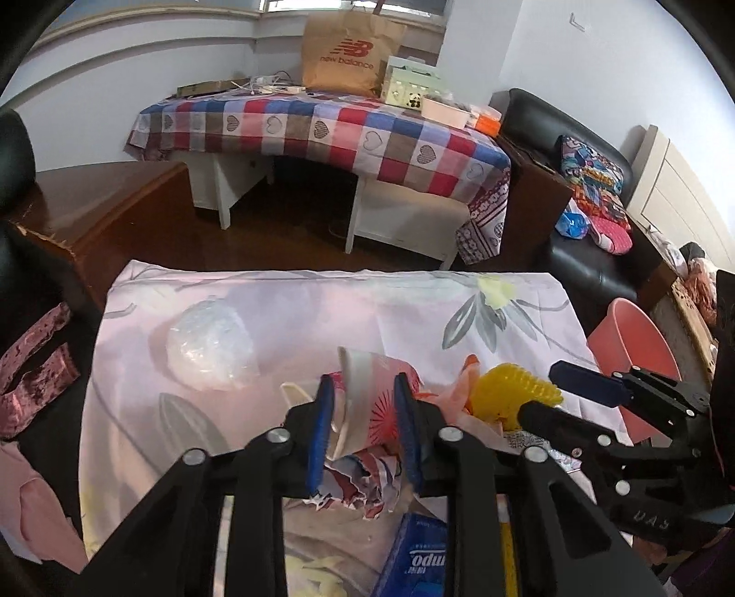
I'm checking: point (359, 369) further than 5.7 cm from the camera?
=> Yes
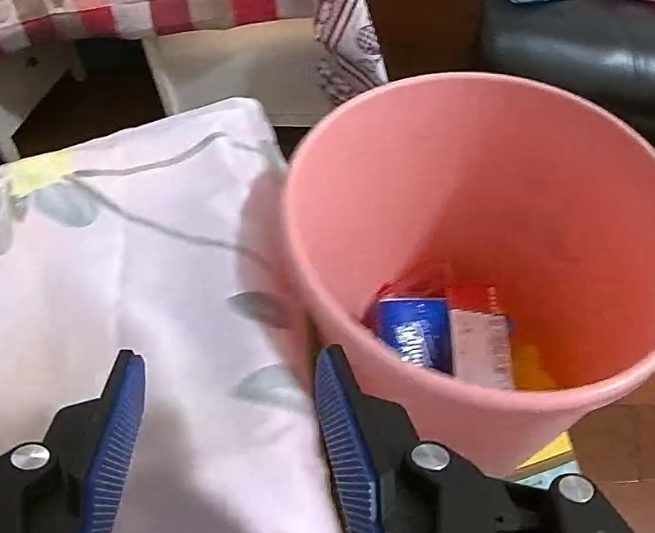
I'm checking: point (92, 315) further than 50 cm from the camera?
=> No
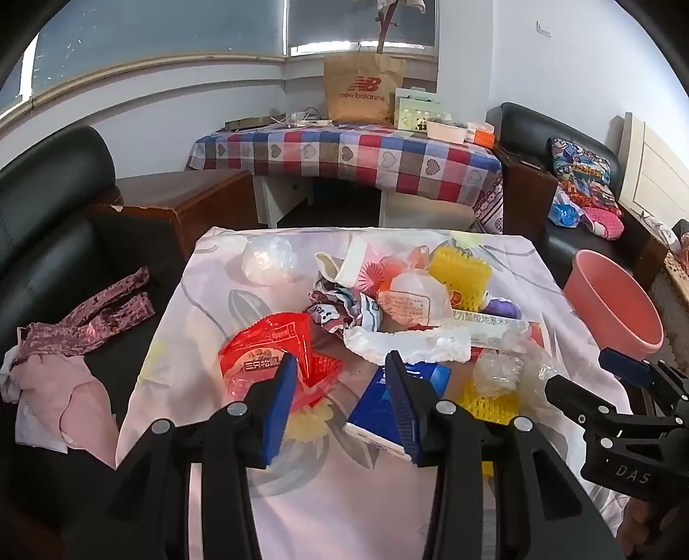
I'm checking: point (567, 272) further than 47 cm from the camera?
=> Yes
